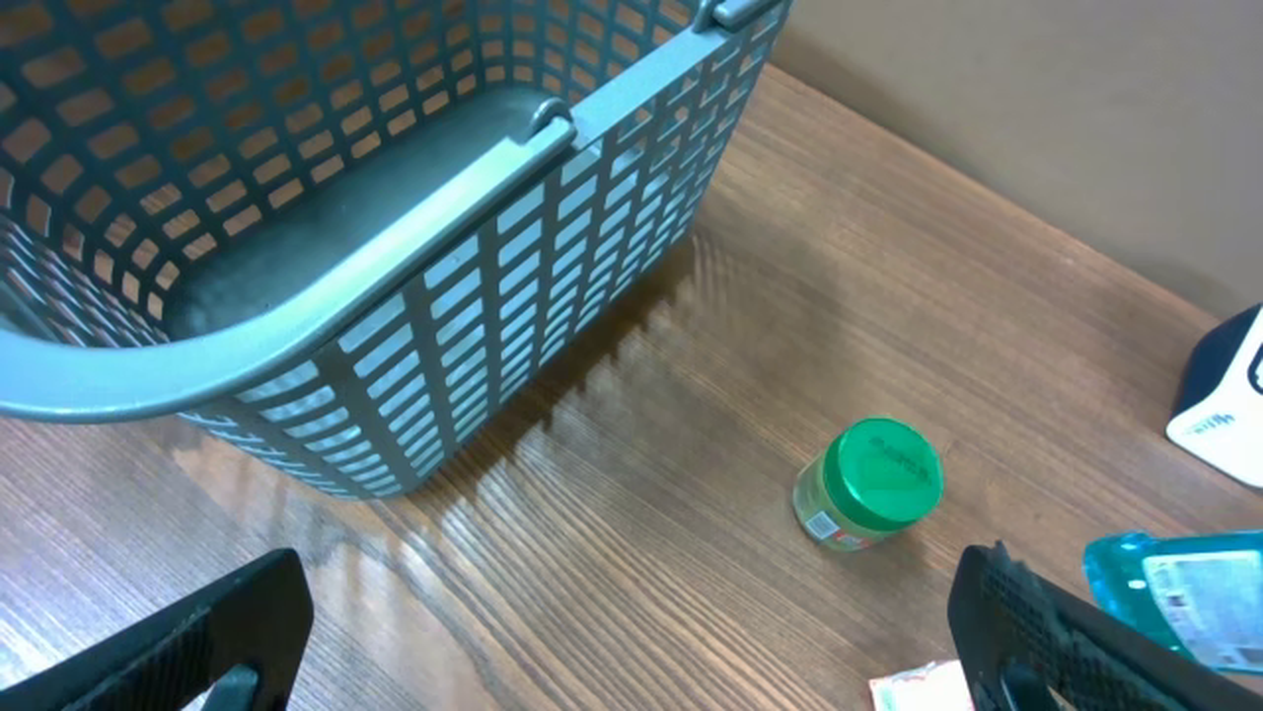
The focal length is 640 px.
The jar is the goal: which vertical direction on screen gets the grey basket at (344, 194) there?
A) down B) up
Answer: A) down
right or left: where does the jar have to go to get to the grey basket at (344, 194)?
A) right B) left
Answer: B) left
